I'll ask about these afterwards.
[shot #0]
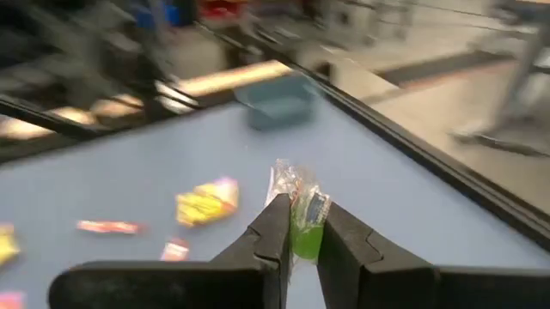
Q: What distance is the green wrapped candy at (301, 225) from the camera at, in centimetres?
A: 8.7 centimetres
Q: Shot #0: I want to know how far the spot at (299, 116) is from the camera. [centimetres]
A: 55.7 centimetres
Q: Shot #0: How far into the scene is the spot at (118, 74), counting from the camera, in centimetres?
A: 25.1 centimetres
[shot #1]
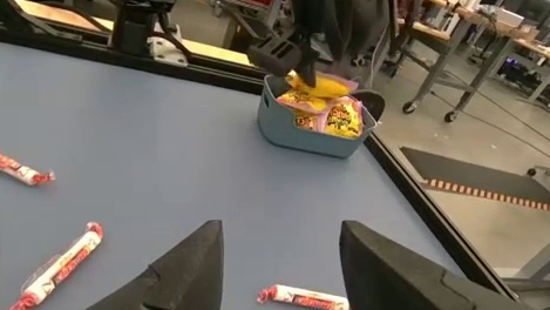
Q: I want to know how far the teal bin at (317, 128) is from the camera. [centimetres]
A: 49.7 centimetres
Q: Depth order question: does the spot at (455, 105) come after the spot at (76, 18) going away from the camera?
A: yes
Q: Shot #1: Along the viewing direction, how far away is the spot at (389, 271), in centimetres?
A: 7.8 centimetres
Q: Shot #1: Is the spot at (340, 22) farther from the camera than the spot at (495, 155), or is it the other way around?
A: the spot at (495, 155)
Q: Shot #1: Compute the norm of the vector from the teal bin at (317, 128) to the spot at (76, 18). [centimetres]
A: 41.4 centimetres
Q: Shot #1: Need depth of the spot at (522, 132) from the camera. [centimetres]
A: 428.4 centimetres
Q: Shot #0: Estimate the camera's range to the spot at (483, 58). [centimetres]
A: 301.2 centimetres
